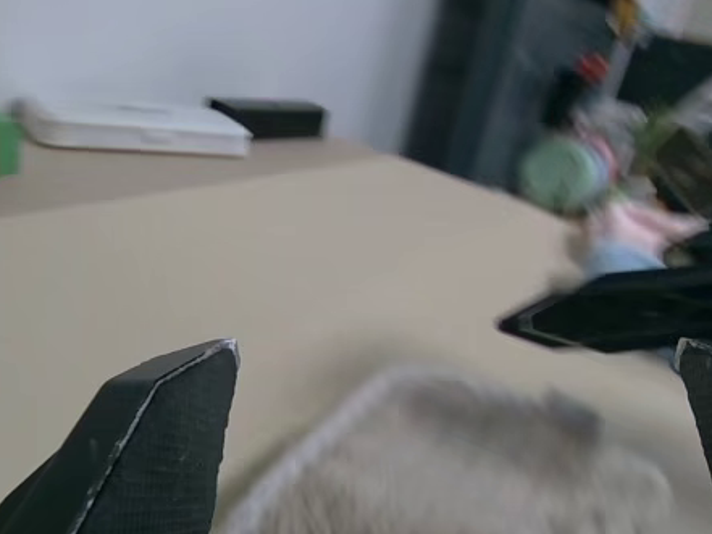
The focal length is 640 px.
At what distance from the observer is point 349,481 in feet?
0.563

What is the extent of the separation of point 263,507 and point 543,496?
3.36 inches

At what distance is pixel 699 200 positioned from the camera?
0.891ft

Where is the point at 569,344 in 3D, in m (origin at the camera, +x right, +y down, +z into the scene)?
(0.082, 0.030, 0.238)

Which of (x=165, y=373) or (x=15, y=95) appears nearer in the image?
(x=165, y=373)

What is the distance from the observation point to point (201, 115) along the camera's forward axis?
691 mm

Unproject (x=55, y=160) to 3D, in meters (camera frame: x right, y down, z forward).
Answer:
(-0.248, -0.088, 0.547)

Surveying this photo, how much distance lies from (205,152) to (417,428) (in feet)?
1.667

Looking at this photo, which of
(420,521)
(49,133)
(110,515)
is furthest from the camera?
(49,133)

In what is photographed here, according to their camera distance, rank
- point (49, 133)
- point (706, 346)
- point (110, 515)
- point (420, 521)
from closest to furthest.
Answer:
1. point (110, 515)
2. point (706, 346)
3. point (420, 521)
4. point (49, 133)

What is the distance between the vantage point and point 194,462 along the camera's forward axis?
84 millimetres

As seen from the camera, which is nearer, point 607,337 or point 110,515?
point 110,515

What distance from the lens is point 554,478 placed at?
199mm

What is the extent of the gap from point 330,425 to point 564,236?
0.537 m

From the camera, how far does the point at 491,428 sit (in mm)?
222

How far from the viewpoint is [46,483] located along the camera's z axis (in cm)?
6.2

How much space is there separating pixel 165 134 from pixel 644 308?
50.8 cm

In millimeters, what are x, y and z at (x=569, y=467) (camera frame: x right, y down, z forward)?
(72, 68, 207)

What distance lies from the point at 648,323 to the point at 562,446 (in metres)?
0.056

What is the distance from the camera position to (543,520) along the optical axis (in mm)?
172

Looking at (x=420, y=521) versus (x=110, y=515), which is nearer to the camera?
(x=110, y=515)

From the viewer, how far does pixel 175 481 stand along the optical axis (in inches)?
3.03

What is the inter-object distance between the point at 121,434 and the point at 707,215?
277 millimetres
